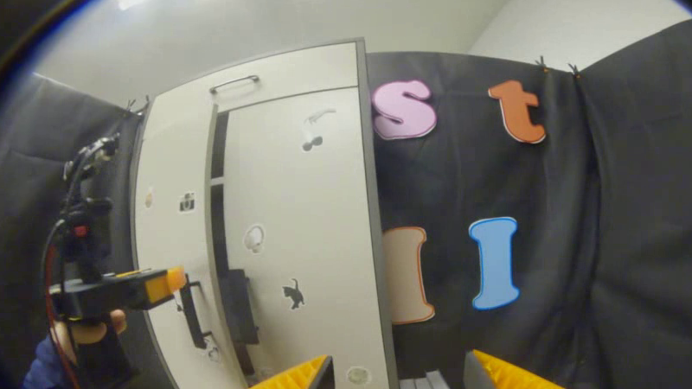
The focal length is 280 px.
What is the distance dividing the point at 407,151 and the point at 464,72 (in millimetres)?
433

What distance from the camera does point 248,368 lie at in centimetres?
42.1

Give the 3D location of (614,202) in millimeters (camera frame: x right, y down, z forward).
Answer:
(822, -23, 573)

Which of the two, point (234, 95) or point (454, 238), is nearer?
point (234, 95)

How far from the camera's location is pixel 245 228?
470mm

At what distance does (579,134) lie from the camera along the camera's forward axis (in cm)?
69.0

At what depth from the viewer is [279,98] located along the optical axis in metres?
0.518

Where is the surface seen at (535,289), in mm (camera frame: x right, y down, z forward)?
(576, 310, 657)

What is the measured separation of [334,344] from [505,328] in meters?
0.603

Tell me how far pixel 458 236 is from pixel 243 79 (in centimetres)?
70.5

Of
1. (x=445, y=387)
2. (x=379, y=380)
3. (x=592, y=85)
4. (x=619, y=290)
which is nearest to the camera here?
(x=379, y=380)

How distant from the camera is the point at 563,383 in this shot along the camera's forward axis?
0.577 m

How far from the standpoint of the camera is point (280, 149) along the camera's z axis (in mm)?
489

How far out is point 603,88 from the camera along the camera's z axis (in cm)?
63.3

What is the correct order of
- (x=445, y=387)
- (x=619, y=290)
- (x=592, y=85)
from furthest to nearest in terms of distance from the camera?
(x=592, y=85)
(x=619, y=290)
(x=445, y=387)

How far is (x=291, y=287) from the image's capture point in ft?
1.435

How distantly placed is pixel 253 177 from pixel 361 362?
41.4 cm

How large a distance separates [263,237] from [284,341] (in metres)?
0.213

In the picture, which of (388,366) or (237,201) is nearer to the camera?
(388,366)

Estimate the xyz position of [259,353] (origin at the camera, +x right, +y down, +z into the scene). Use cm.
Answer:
(-17.8, 32.1, 42.6)

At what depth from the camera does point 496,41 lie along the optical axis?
175.3cm

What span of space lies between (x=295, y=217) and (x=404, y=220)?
376 millimetres

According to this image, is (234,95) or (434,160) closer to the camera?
(234,95)
